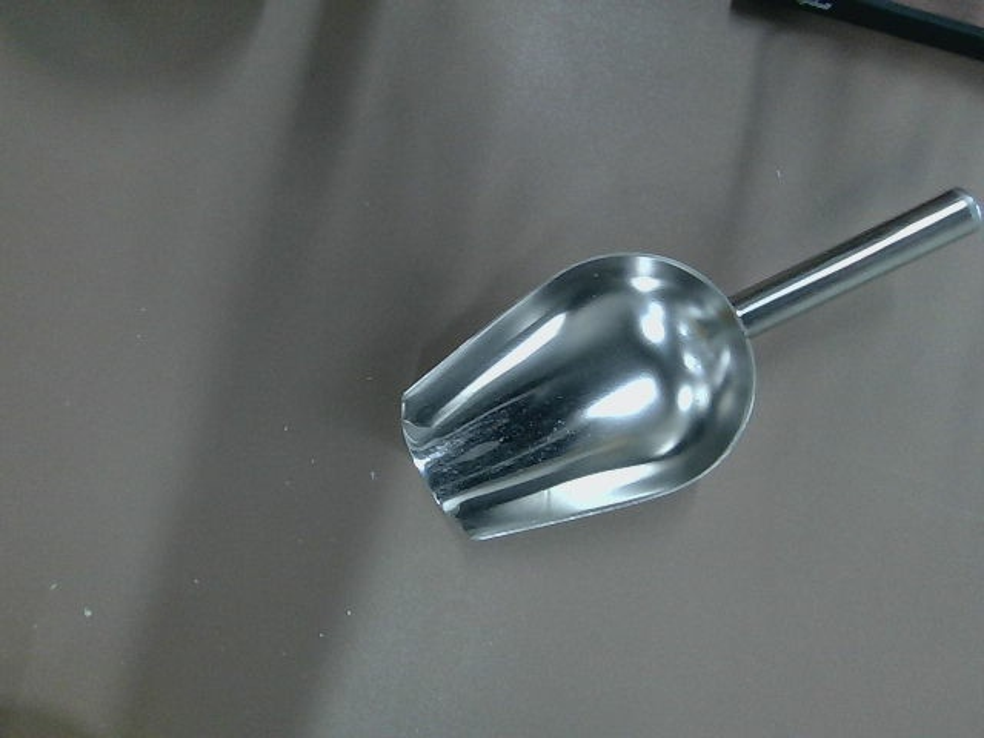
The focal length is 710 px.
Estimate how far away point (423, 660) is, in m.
0.320
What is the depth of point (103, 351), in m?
0.316
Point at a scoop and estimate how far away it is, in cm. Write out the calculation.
Pixel: (585, 400)
Endpoints: (676, 262), (727, 453)
Apparent size = sqrt((727 - 676)**2 + (453 - 262)**2) = 198 px
Real size ~ 7.7 cm
Depth = focal length * real size / apparent size = 710 * 7.7 / 198 = 27.6 cm
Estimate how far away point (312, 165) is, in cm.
31.3
